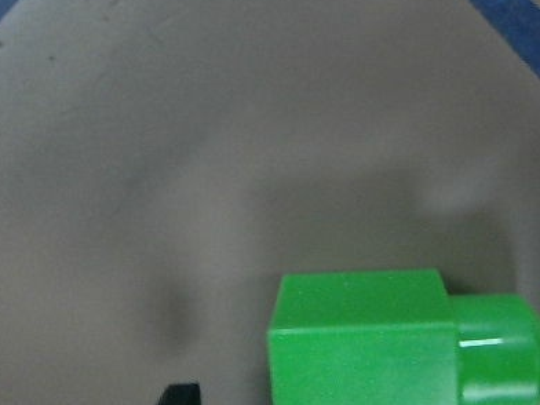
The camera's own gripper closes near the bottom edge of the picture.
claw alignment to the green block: left 0.4 cm, then up 2.3 cm
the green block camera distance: 12.5 cm
